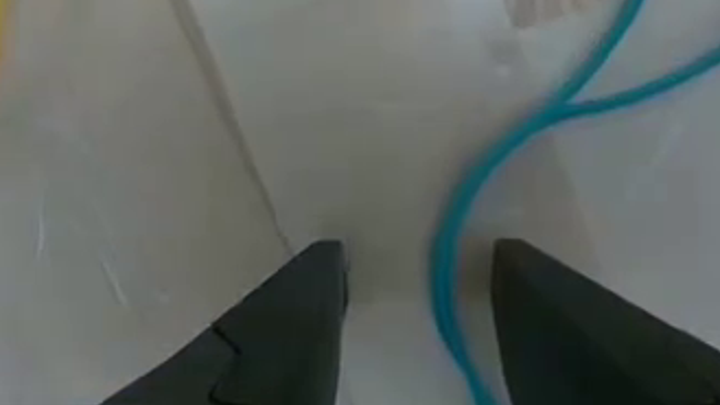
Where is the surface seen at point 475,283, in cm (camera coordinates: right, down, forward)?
(1.6, 1.1, 10.2)

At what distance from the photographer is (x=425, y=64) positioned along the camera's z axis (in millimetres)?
94

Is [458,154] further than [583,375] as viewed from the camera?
Yes

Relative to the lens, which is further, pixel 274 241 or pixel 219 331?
pixel 274 241

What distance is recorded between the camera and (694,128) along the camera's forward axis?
9.9 cm

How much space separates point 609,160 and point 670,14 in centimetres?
2.2

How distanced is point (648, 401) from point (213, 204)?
0.058 meters

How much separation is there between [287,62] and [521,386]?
0.171 feet

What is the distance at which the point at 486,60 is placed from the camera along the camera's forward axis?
0.094 metres

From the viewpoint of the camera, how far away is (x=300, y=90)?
0.093 m

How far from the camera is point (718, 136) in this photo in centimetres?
10.0

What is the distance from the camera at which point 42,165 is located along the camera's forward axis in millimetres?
93

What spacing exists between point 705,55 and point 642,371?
5.1cm

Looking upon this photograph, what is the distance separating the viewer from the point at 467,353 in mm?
104

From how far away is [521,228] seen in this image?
0.329ft

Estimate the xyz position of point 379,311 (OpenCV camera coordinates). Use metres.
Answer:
(0.003, 0.015, 0.102)

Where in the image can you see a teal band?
(609, 75)
